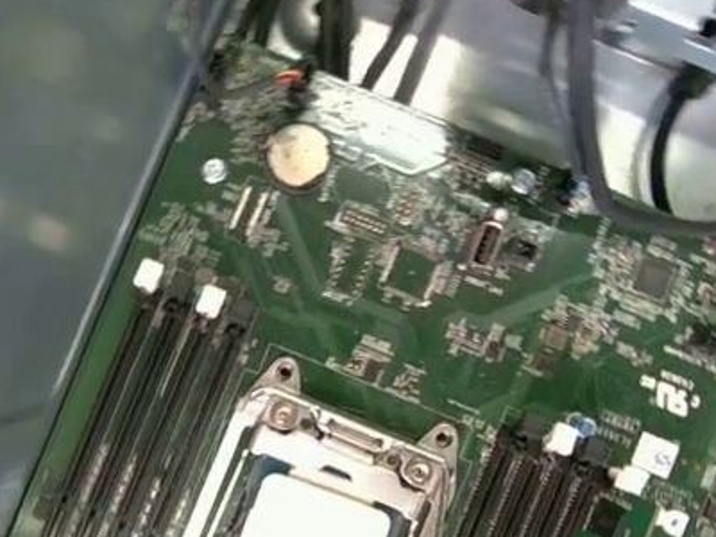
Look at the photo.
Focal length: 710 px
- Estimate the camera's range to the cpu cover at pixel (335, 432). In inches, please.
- It's 8.7 inches away.
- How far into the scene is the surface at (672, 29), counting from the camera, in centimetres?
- The depth is 16.7 centimetres.
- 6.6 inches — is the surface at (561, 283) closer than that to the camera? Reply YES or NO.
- NO
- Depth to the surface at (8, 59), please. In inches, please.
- It's roughly 4.6 inches from the lens.
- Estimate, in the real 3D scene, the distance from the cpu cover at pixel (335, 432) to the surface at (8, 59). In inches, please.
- Estimated: 5.8 inches.
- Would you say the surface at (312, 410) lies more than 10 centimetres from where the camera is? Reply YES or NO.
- YES
